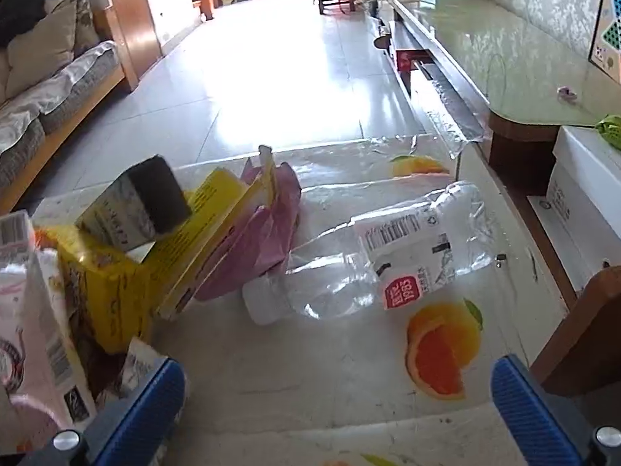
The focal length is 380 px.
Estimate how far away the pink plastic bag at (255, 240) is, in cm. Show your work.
Real size ~ 3.7 cm
Opposite edges: (238, 228), (283, 260)
Apparent size = sqrt((283 - 238)**2 + (260 - 228)**2) = 55 px
Depth = focal length * real size / apparent size = 380 * 3.7 / 55 = 25.6 cm
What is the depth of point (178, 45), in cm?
261.2
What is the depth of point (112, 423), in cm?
7.1
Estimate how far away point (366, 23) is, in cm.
232.5
